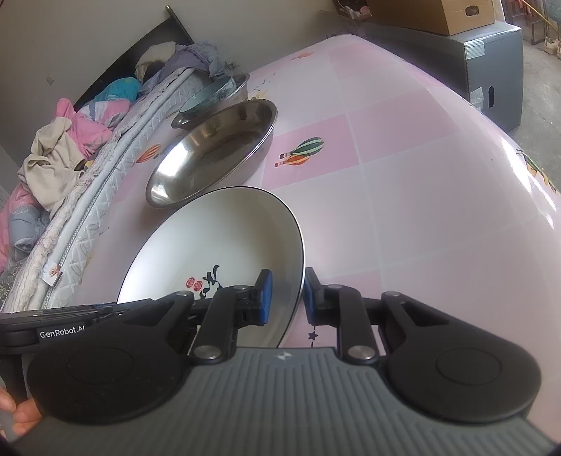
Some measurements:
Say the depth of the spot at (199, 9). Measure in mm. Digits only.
1382
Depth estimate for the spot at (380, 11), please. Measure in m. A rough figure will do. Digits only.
0.68
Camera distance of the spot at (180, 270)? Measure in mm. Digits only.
202
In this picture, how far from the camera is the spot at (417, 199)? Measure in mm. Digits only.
175
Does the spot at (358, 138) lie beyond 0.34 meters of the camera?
No
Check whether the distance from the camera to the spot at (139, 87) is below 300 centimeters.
Yes
